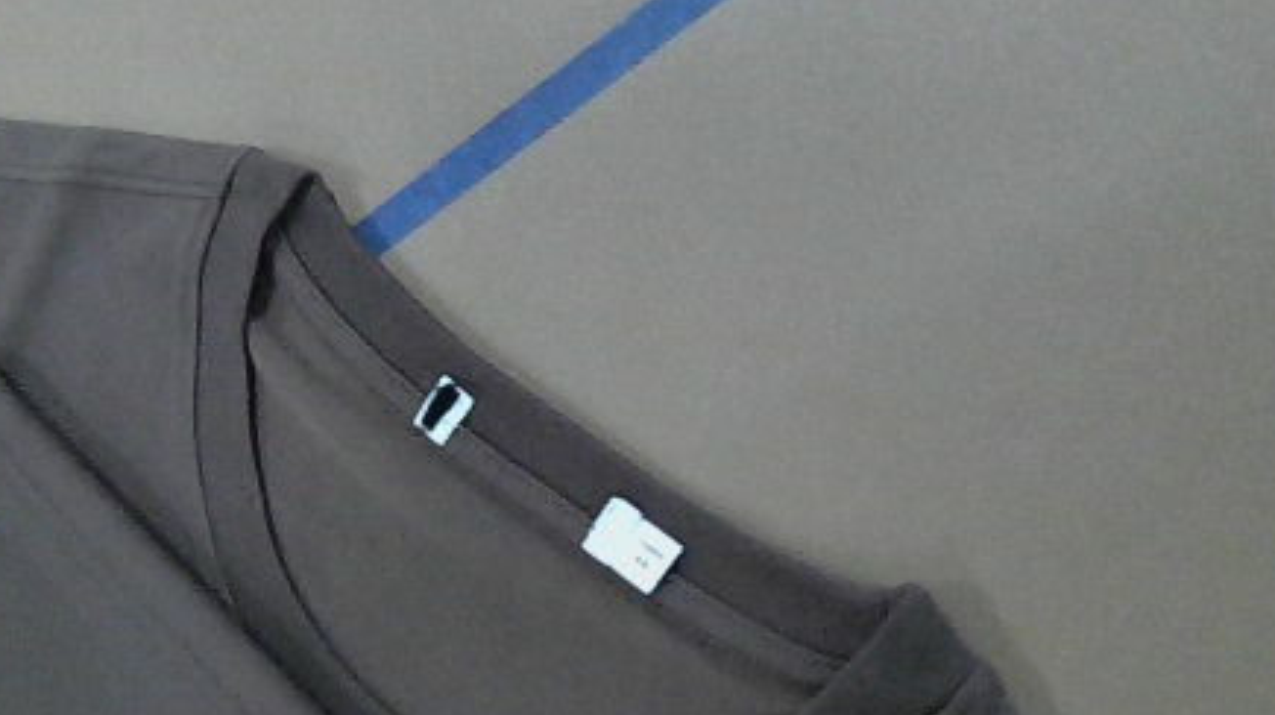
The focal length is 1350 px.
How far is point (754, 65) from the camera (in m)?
0.276
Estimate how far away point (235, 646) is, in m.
0.324
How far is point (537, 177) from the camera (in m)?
0.296
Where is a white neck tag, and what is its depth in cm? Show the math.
Position in the image: (625, 537)
Opposite edges: (598, 520), (667, 569)
Span in pixels = √((667 - 598)² + (569 - 520)²) = 85 px
True span ≈ 1.8 cm
Distance from the camera = focal length · true span / span in pixels = 1350 · 1.8 / 85 = 28.6 cm
